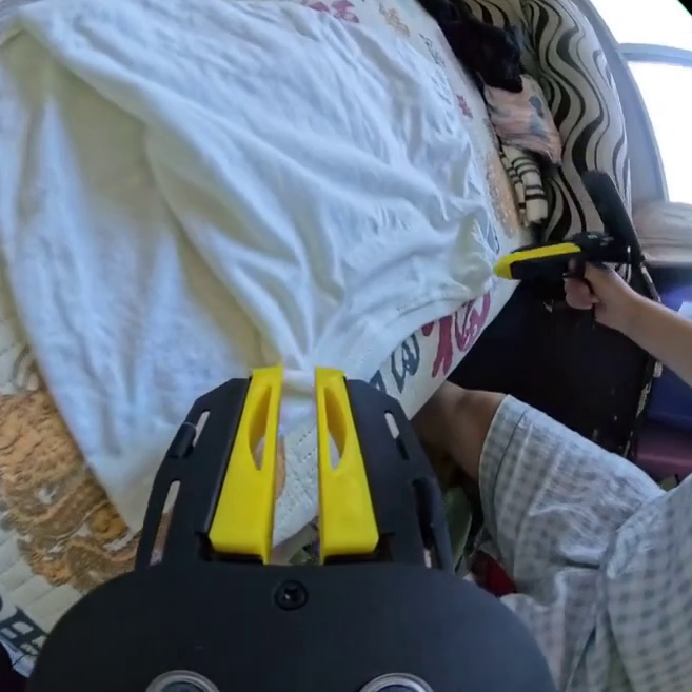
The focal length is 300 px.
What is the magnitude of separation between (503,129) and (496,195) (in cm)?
25.7

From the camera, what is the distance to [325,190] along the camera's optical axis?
203 mm

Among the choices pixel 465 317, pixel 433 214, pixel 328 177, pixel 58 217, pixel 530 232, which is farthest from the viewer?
pixel 530 232

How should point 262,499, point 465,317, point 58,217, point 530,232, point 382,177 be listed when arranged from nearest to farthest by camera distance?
point 262,499 → point 58,217 → point 382,177 → point 465,317 → point 530,232

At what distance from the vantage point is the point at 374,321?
10.09 inches

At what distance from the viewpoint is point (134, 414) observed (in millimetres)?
137

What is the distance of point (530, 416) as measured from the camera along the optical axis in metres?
0.472

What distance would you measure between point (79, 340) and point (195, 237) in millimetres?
87

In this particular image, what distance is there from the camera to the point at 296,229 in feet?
0.626

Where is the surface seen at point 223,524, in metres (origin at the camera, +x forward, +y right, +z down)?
(0.058, -0.028, 0.042)

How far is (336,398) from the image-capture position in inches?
4.07

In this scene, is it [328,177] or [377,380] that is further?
[377,380]

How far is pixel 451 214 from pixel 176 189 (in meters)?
0.326

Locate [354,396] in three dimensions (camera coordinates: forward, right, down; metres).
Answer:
(0.104, 0.003, 0.018)

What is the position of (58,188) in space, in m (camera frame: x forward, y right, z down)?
(0.095, -0.147, -0.089)

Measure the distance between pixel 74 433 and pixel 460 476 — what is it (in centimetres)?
66.4

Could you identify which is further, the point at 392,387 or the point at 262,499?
the point at 392,387

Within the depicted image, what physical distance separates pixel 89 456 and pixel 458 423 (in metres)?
0.595

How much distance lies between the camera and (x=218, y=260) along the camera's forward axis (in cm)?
15.8

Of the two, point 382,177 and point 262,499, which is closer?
point 262,499

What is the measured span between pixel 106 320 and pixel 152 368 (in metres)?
0.038

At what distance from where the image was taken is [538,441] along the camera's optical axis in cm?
43.4

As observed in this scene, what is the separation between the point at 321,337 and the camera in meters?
0.219
